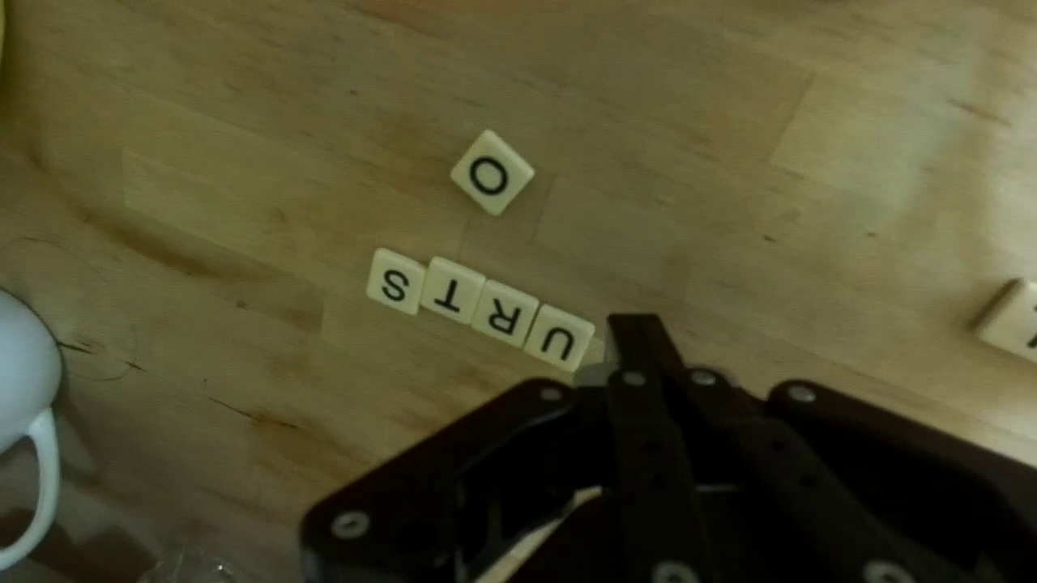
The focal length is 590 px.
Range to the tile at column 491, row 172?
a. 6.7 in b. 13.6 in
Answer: a
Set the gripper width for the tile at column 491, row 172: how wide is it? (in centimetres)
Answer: 1.9 cm
